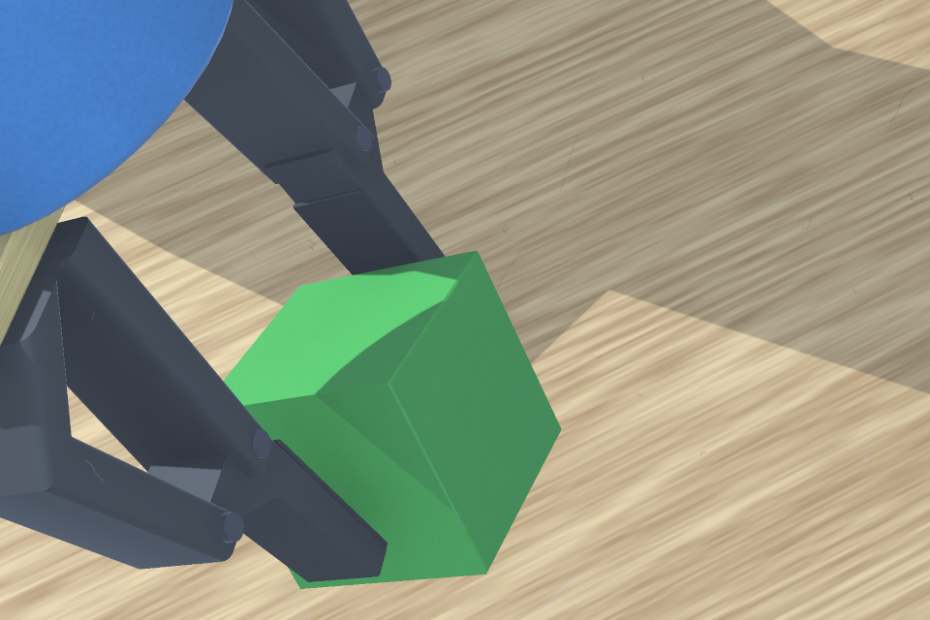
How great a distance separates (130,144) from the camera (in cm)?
22.0

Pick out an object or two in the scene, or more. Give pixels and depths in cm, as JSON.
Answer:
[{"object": "block", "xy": [407, 409], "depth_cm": 27.3}]

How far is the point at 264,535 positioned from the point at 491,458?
0.044m

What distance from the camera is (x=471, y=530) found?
0.932 feet

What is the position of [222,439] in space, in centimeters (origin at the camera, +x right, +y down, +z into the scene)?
(-3.7, 2.0, 24.9)

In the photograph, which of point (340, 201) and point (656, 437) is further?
point (656, 437)

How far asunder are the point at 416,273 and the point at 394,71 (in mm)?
159

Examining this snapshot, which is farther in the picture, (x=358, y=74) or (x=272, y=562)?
(x=272, y=562)

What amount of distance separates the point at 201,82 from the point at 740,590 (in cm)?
18.4

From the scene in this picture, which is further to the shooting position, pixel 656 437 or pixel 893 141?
pixel 893 141

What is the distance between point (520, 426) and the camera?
0.998ft

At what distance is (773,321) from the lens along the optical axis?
1.359ft

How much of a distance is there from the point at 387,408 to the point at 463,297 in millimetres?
31

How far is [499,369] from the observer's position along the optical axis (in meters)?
0.301

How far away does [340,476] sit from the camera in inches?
11.27

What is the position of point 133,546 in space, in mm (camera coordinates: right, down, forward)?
(-49, 35, 242)

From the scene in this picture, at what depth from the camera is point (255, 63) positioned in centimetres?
27.2

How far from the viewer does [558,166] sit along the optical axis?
436 millimetres
